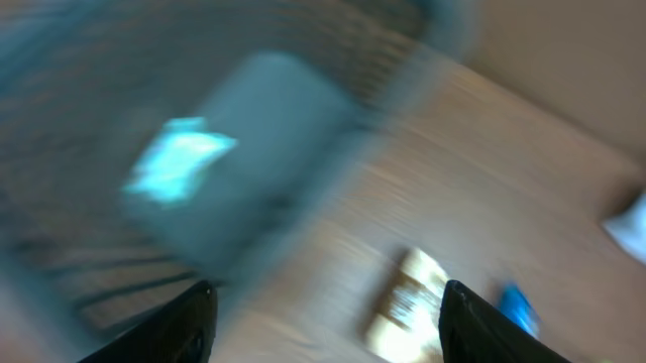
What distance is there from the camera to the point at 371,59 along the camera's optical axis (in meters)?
0.595

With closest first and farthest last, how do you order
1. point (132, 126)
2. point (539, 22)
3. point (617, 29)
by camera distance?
1. point (617, 29)
2. point (539, 22)
3. point (132, 126)

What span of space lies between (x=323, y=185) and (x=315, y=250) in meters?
0.104

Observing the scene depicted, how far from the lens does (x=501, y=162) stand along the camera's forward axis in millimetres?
553

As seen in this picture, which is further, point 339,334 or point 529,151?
point 529,151

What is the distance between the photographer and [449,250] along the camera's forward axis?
513 mm

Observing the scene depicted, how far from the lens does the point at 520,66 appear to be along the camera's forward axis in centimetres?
55.5

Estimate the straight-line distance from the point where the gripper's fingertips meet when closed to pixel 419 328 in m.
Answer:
0.413

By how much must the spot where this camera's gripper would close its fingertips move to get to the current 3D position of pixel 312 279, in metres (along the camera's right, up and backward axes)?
(-0.017, -0.114, -0.403)

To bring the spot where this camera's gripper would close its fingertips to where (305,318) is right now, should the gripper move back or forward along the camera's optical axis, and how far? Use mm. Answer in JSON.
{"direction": "forward", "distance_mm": 389}

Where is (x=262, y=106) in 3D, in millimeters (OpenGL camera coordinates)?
(-103, 128, -546)

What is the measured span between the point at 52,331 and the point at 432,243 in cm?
57.7

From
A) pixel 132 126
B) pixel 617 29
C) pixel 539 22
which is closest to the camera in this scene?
pixel 617 29

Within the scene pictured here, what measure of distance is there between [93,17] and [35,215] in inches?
14.24

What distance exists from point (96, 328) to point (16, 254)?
0.555 ft

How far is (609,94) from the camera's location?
506 mm

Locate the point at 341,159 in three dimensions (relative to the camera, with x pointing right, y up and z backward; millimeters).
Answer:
(28, 38, -541)

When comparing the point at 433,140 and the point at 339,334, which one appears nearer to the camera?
the point at 339,334

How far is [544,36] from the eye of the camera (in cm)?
49.0

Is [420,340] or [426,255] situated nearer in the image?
[420,340]

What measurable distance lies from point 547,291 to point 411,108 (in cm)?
36.3

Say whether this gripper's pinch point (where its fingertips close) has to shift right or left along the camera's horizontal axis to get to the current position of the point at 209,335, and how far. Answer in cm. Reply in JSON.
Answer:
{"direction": "left", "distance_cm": 3.0}

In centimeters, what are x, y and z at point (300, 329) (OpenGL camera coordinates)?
(-3.6, -21.5, -48.0)

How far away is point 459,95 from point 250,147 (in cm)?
37.8

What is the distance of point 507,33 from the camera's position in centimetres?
52.1

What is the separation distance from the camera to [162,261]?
494mm

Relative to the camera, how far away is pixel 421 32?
2.006ft
